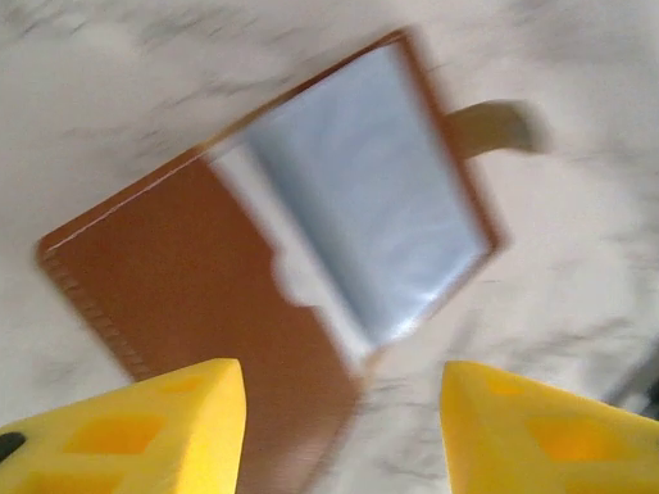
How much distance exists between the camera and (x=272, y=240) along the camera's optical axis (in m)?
0.170

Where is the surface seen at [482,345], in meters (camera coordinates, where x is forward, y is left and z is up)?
(0.230, -0.070, -0.045)

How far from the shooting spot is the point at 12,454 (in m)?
0.062

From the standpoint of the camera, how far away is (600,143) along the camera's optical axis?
261mm

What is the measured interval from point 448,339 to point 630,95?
17.7 cm

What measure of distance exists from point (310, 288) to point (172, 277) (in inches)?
1.90

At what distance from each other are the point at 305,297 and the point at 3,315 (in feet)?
0.296

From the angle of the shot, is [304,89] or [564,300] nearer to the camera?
[304,89]

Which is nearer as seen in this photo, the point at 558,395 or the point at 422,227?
the point at 558,395

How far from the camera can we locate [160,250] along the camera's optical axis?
15.2cm

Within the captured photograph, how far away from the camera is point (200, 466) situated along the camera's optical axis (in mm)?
70

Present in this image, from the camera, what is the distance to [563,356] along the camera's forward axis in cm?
25.8

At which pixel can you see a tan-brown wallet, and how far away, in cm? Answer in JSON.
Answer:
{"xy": [186, 271], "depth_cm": 15.6}

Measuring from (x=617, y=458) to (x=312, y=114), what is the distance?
0.468 feet

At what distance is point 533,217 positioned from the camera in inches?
9.47

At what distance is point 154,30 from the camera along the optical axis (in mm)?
153

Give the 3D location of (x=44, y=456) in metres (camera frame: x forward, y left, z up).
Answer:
(0.061, 0.034, -0.025)

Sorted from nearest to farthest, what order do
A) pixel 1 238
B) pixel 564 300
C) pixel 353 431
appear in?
pixel 1 238 → pixel 353 431 → pixel 564 300
